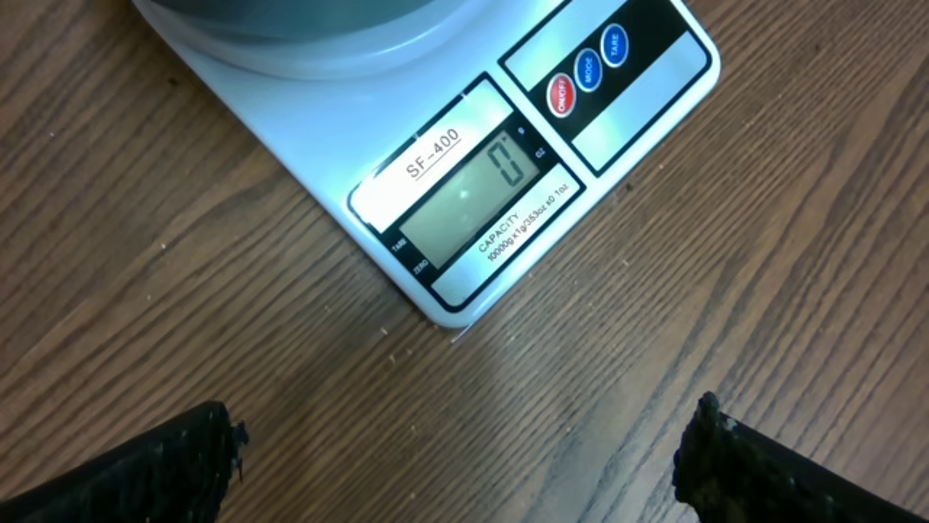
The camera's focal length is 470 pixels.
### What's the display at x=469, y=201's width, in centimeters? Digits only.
2.0

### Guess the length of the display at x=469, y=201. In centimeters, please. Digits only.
5.0

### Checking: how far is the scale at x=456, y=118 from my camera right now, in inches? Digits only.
6.4

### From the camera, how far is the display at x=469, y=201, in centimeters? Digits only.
16.5

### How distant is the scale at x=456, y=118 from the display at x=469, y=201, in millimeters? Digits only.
29

